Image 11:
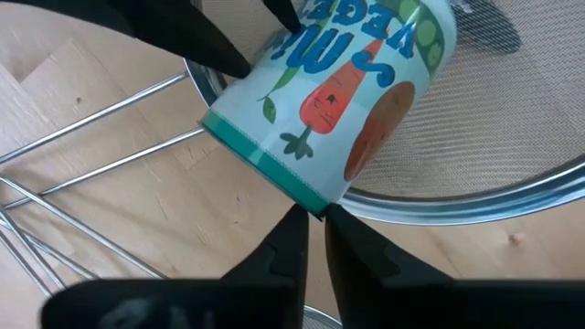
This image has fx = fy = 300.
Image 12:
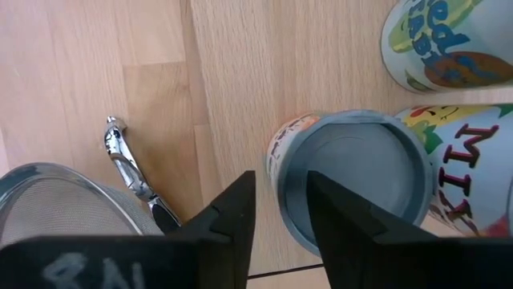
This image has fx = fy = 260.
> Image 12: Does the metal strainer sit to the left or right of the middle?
Left
